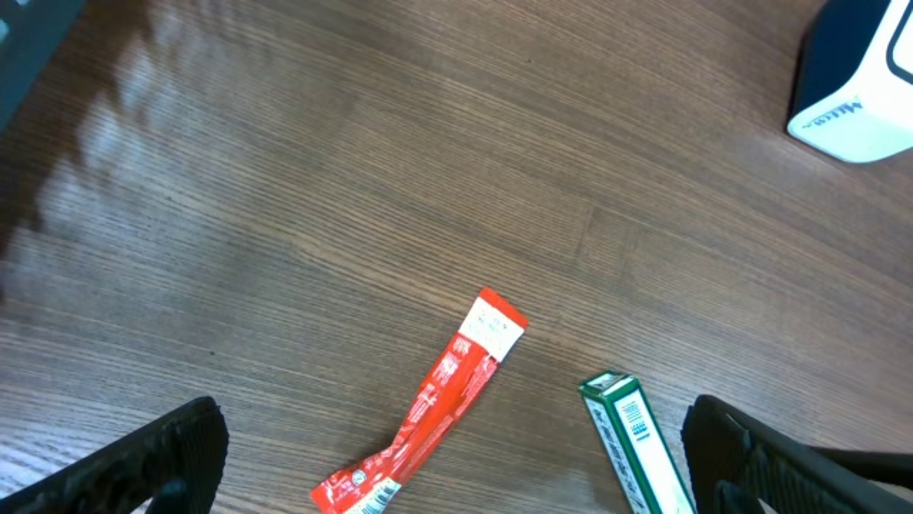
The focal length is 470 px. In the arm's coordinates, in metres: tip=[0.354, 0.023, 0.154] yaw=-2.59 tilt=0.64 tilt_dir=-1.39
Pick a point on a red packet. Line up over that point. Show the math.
Red packet: at (357, 491)
Where the gripper would land: (376, 359)
Gap right in the picture ≈ -0.008 m
Gap up in the picture ≈ -0.067 m
Picture right, in the arm's axes = (cos(yaw), sin(yaw)) = (cos(-2.59), sin(-2.59)) = (-0.852, -0.524)
Picture up, in the arm's axes = (-sin(yaw), cos(yaw)) = (0.524, -0.852)
Move = gap right × picture right + gap up × picture up = -0.008 × (-0.852, -0.524) + (-0.067) × (0.524, -0.852) = (-0.028, 0.061) m
Target = tip + move = (0.354, 0.023) + (-0.028, 0.061) = (0.326, 0.084) m
Length of the move = √((-0.028)² + 0.061²) = 0.067 m
Lined up before the move (within 0.02 m)? 0.067 ≥ 0.02, so no
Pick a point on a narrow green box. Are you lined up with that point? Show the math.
Narrow green box: at (614, 393)
Where the gripper would land: (376, 359)
Gap right in the picture ≈ 0.128 m
Gap up in the picture ≈ -0.018 m
Picture right, in the arm's axes = (cos(yaw), sin(yaw)) = (cos(-2.59), sin(-2.59)) = (-0.852, -0.524)
Picture up, in the arm's axes = (-sin(yaw), cos(yaw)) = (0.524, -0.852)
Move = gap right × picture right + gap up × picture up = 0.128 × (-0.852, -0.524) + (-0.018) × (0.524, -0.852) = (-0.118, -0.052) m
Target = tip + move = (0.354, 0.023) + (-0.118, -0.052) = (0.236, -0.029) m
Length of the move = √((-0.118)² + (-0.052)²) = 0.129 m
Lined up (within 0.02 m)? 0.129 ≥ 0.02, so no
